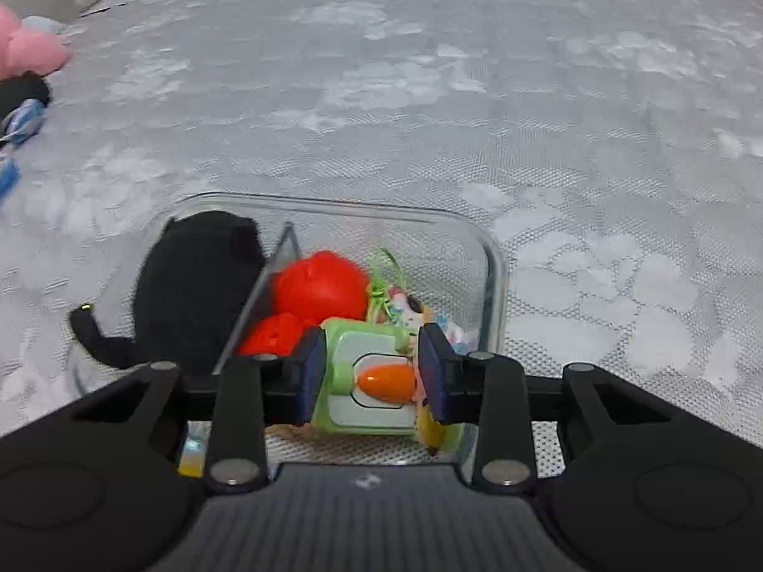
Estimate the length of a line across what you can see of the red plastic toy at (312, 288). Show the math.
Real size ~ 4.5 cm
Endpoints: (273, 288), (366, 288)
Apparent size = 366 - 273 = 93 px
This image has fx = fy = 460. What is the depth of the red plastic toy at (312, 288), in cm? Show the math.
Distance from the camera = focal length * real size / apparent size = 460 * 4.5 / 93 = 22.3 cm
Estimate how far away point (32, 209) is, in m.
0.36
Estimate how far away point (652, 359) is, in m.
0.20
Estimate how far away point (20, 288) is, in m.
0.28
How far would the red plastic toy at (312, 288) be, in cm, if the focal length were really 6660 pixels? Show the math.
Distance from the camera = focal length * real size / apparent size = 6660 * 4.5 / 93 = 322.3 cm
